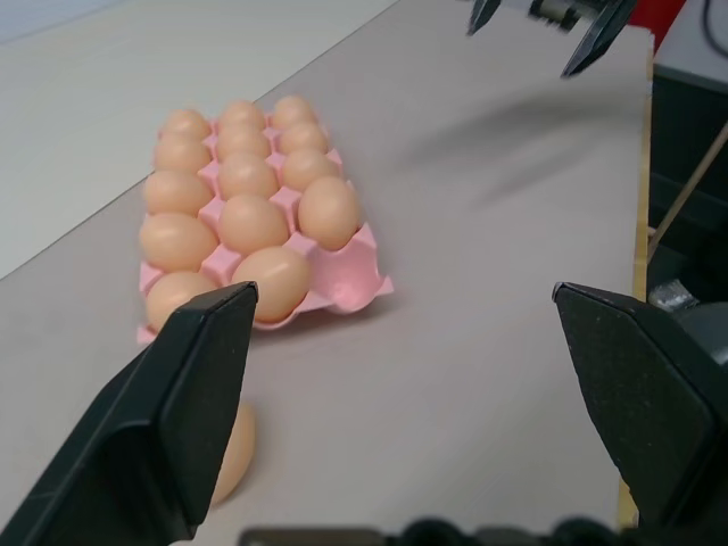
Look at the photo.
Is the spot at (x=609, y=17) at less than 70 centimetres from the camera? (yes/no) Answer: yes
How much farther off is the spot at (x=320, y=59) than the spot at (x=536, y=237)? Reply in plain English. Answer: Roughly 23 centimetres.
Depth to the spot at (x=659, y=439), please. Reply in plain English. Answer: About 7 centimetres from the camera.
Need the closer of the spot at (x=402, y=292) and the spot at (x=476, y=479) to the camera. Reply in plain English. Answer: The spot at (x=476, y=479) is nearer.
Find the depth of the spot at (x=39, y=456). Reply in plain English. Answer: Maybe 21 centimetres.
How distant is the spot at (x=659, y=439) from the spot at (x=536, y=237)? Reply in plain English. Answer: About 27 centimetres, straight-line.
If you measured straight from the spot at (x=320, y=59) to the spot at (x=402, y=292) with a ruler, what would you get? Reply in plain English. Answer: roughly 40 centimetres
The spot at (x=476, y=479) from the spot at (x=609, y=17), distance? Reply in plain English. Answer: ~28 centimetres
